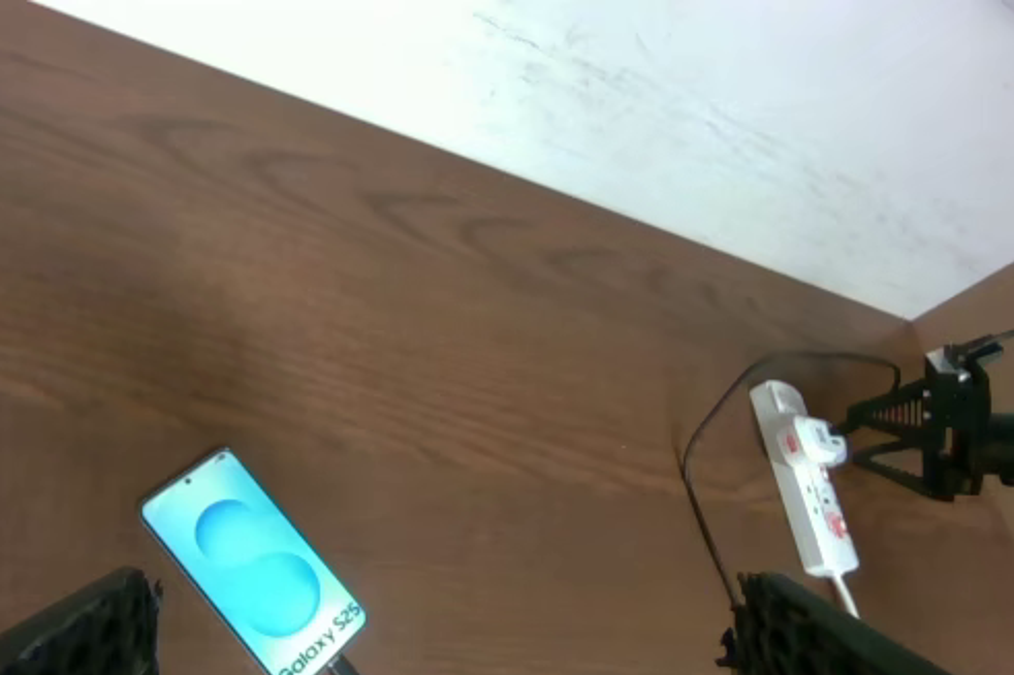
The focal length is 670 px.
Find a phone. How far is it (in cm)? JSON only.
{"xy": [271, 589], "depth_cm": 40.5}
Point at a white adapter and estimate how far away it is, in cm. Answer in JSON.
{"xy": [804, 451], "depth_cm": 66.0}
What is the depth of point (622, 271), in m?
0.737
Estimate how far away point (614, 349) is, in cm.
67.0
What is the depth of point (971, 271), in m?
0.931
